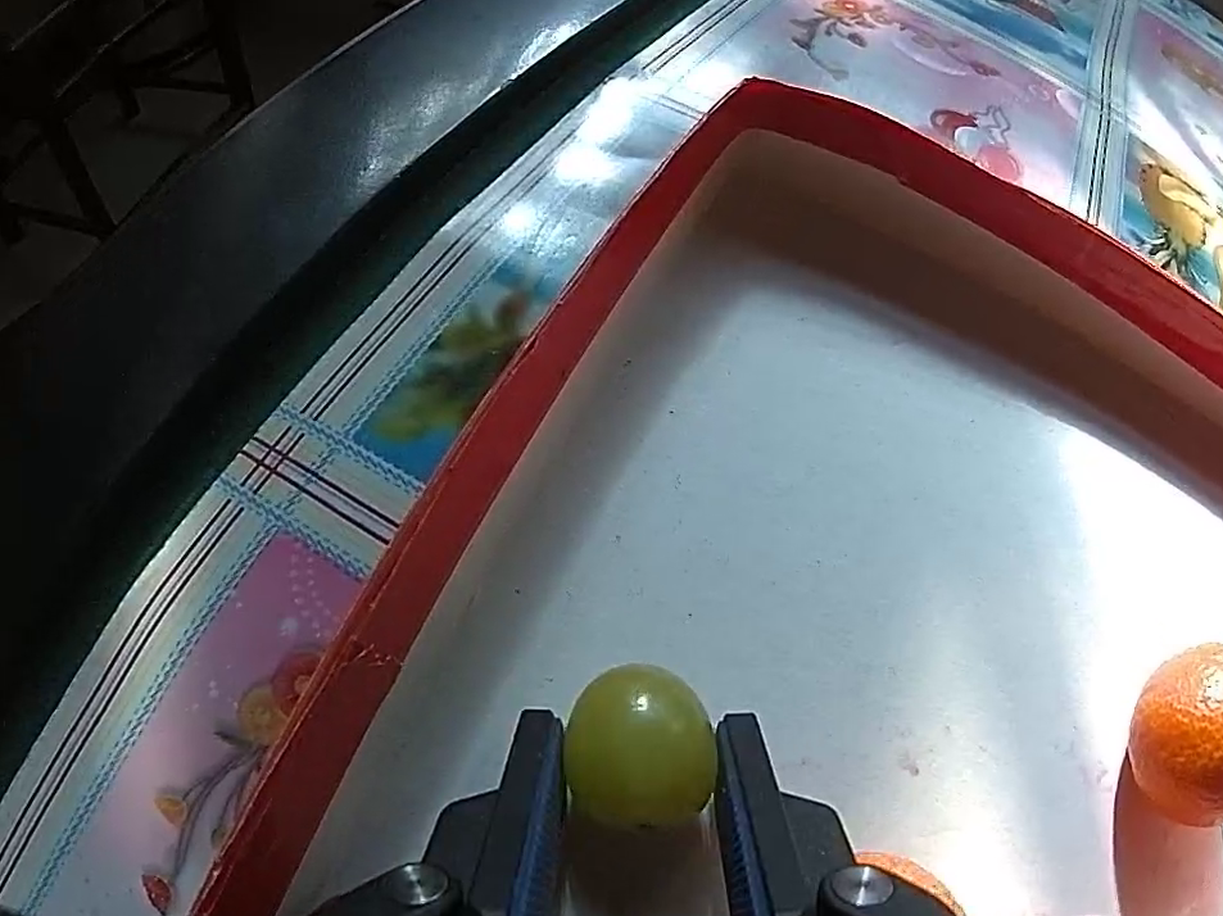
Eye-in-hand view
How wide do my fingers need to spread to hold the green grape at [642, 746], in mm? 22
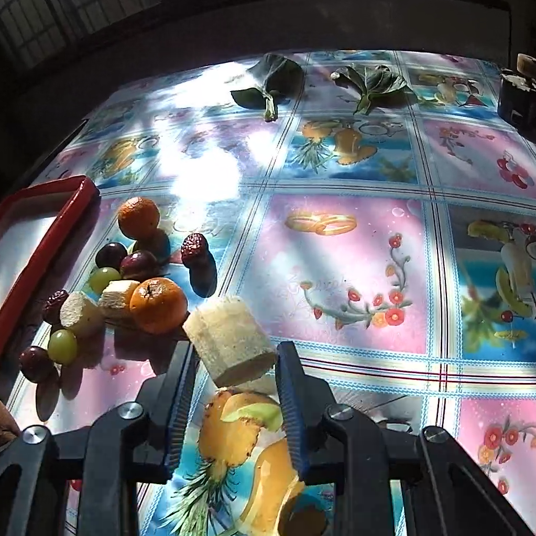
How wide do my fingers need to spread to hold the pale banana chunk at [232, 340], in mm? 26
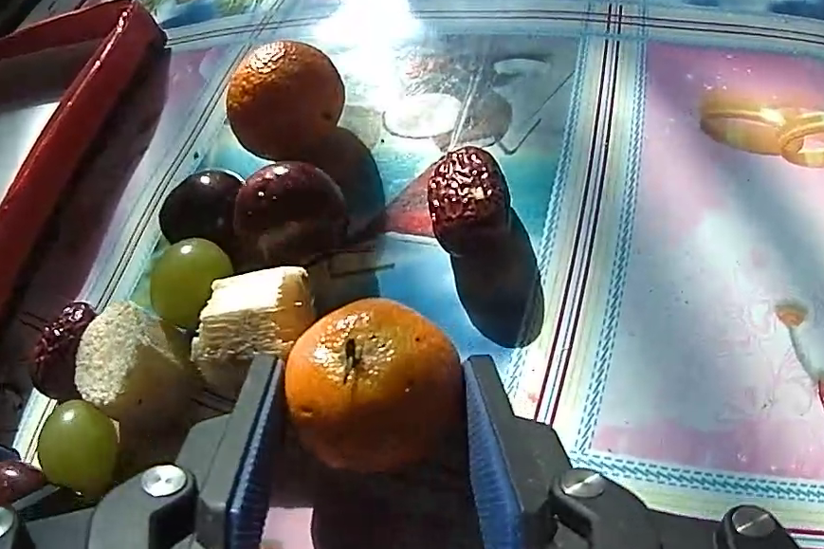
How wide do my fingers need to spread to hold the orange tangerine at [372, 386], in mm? 33
